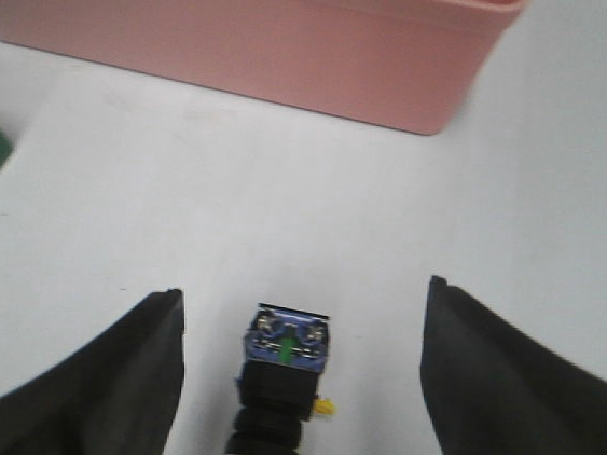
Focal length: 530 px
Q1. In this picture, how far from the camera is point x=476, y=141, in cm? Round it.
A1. 31

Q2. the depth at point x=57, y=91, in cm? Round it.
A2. 32

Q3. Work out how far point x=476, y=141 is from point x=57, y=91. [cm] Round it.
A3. 25

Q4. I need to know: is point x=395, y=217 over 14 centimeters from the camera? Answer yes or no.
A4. Yes.

